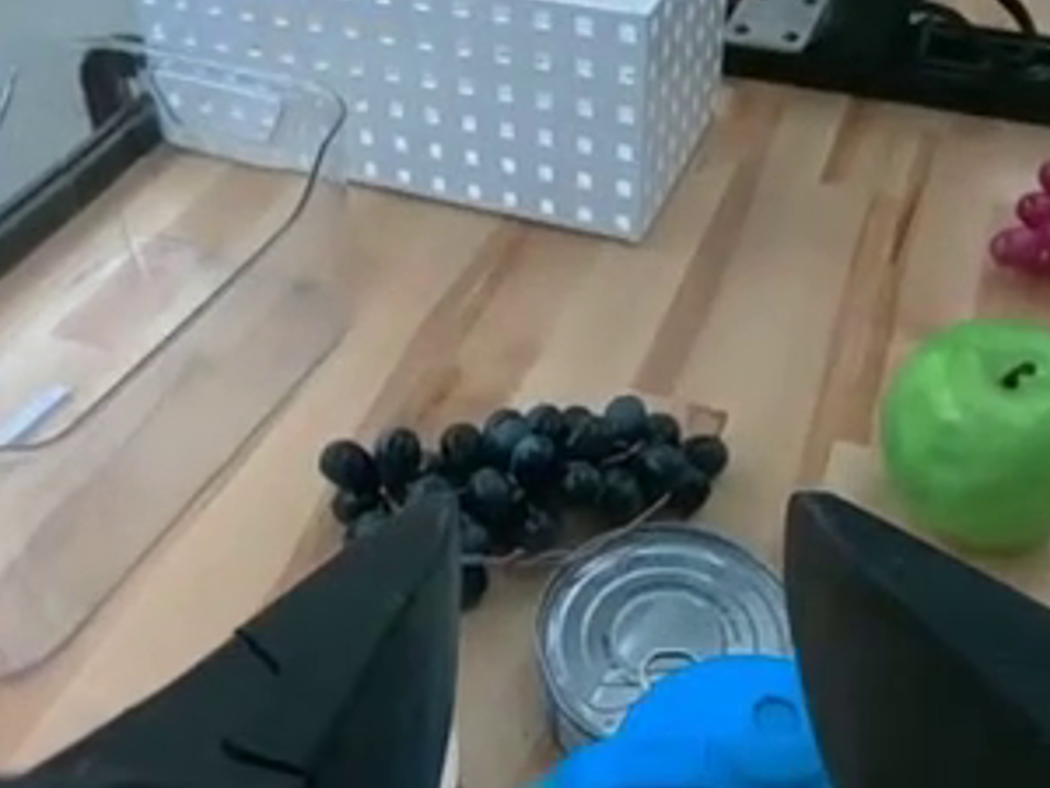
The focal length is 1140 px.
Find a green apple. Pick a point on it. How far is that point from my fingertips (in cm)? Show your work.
Where the fingertips would meet: at (630, 534), depth ≈ 11.0 cm
Green apple: at (999, 411), depth ≈ 37.4 cm
Forward = object depth − fingertip depth = 37.4 − 11.0 = 26.4 cm
Right of the fingertips ≈ 14.7 cm
Down from the fingertips ≈ 0.6 cm
Distance = √(forward² + right² + down²) = √(26.4² + 14.7² + 0.6²) = 30.2 cm
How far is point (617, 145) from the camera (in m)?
0.53
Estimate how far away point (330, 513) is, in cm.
43.9
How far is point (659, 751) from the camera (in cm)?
18.0
